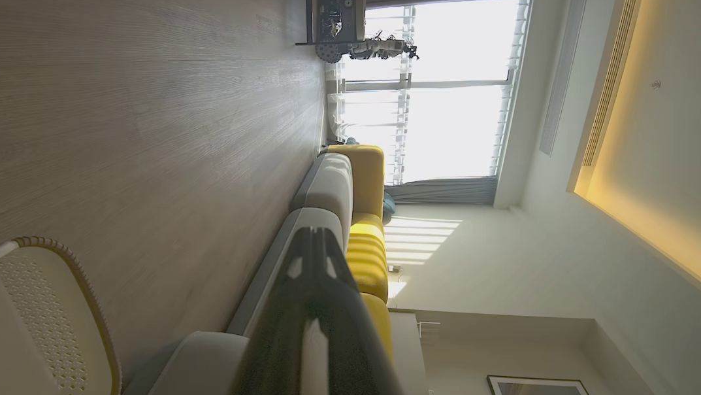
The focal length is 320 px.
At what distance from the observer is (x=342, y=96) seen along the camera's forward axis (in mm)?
3753

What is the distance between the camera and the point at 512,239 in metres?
3.611

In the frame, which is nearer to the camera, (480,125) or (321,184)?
(321,184)

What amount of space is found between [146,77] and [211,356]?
60.9 cm

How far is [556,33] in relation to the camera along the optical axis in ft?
11.658

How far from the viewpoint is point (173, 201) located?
30.27 inches

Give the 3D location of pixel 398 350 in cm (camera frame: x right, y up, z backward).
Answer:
(30.6, -99.9, -208.7)

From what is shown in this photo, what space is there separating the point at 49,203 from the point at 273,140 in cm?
123.3

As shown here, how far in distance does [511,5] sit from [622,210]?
2.386 meters

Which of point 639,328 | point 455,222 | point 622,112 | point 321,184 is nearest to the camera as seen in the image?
point 321,184

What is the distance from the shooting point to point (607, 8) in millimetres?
2893

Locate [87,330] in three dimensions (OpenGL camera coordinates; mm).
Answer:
(-325, -165, -356)

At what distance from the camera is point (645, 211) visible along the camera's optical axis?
2731mm

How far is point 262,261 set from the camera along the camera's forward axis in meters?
1.479

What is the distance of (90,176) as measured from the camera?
514mm

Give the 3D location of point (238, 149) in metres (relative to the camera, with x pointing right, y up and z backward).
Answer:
(-0.429, 0.183, -1.176)

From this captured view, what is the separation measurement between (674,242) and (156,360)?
3.372 metres

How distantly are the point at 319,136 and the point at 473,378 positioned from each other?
240.0 cm

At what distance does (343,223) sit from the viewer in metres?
2.054

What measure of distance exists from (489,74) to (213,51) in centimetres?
368.9

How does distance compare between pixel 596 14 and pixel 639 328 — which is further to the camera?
pixel 596 14

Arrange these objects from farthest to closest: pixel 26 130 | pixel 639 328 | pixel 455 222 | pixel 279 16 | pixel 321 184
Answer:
pixel 455 222
pixel 639 328
pixel 321 184
pixel 279 16
pixel 26 130

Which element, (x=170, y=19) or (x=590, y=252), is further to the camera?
(x=590, y=252)
